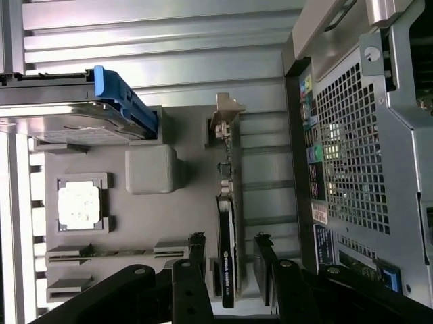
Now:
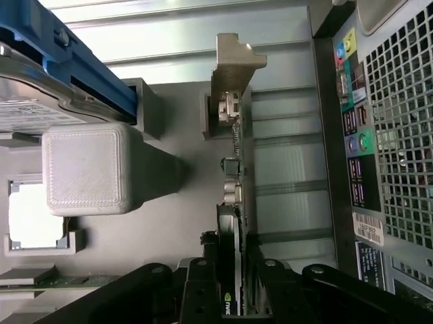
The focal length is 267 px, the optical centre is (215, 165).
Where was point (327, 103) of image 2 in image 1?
[294, 124]
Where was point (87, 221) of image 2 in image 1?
[115, 209]
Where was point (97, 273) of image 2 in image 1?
[123, 248]
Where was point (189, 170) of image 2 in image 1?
[194, 171]
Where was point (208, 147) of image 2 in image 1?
[208, 154]
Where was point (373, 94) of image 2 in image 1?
[320, 121]
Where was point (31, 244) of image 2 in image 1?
[75, 226]
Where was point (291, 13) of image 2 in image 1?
[269, 55]
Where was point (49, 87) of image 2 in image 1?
[116, 121]
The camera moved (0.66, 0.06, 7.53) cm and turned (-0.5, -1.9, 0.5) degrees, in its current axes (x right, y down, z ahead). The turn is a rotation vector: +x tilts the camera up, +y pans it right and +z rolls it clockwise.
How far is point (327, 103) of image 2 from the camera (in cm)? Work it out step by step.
In image 1: (294, 124)
Lens distortion: small
Without the rotation = (294, 124) rotated by (0.5, 1.9, -0.5) degrees = (303, 120)
Shift in x = 303 - 327 = -24 px
Pixels from centre = 303 - 215 = 88 px
Depth = (focal length * move right - pixels from centre * move ahead) / shift = (267 * 0.66 - 88 * 7.53) / (-24) = (176.22 - 662.64) / (-24) = -486.42 / (-24) = 20.3 cm
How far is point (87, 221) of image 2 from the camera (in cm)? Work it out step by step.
In image 1: (115, 209)
Lens distortion: small
Without the rotation = (115, 209) rotated by (0.5, 1.9, -0.5) degrees = (125, 207)
Shift in x = 125 - 87 = 38 px
Pixels from centre = 125 - 215 = -90 px
Depth = (focal length * move right - pixels from centre * move ahead) / shift = (267 * 0.66 - (-90) * 7.53) / 38 = (176.22 - (-677.7)) / 38 = 853.92 / 38 = 22.5 cm
